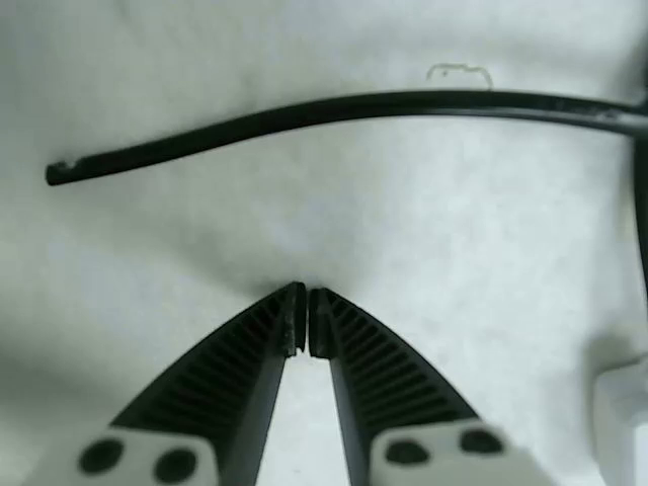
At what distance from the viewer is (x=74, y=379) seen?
0.458ft

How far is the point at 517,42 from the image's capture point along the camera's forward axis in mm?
91

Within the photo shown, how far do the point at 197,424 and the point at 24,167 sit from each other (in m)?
0.07

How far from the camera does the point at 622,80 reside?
3.66 inches

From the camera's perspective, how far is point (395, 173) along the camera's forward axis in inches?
4.13

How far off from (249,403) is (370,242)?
0.156 feet

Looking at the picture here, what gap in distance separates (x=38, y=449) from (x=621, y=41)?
200 millimetres

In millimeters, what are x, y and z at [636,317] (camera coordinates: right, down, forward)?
(83, 21, 120)

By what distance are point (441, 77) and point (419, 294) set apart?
0.05 meters

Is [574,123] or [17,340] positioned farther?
[17,340]

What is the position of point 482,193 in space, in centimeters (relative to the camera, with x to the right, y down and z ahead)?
(3.8, -1.0, 10.6)

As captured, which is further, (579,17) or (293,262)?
(293,262)

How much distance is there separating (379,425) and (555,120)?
6.9cm

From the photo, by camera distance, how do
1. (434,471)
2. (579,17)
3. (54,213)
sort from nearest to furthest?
1. (434,471)
2. (579,17)
3. (54,213)

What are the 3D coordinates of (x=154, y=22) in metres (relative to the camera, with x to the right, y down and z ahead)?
(-0.033, -0.043, 0.093)

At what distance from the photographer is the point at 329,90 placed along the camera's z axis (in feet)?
0.32

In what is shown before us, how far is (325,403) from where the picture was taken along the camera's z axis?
13.9cm

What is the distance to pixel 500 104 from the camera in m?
0.09

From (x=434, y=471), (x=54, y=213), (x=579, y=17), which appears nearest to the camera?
(x=434, y=471)

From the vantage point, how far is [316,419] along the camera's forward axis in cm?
14.2

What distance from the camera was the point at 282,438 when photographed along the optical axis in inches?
5.79
